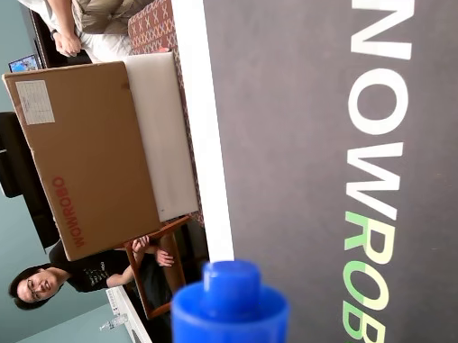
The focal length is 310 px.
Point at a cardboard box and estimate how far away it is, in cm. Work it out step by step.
Position in the image: (81, 159)
Edges: (62, 68), (125, 242)
Apparent size = √((125 - 62)² + (242 - 68)²) = 185 px
Actual size ≈ 39.1 cm
Distance from the camera = focal length · actual size / apparent size = 310 · 39.1 / 185 = 65.5 cm
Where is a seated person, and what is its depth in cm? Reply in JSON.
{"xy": [68, 275], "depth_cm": 192.2}
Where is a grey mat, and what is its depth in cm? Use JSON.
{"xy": [293, 122], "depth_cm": 25.6}
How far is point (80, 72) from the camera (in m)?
0.623
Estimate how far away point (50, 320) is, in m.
3.103
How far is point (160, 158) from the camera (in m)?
0.755
